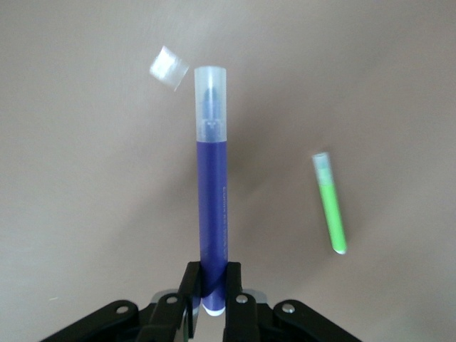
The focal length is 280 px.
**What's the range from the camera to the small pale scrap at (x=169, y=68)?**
Roughly 25.4 cm

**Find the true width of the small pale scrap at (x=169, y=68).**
Roughly 3.0 cm

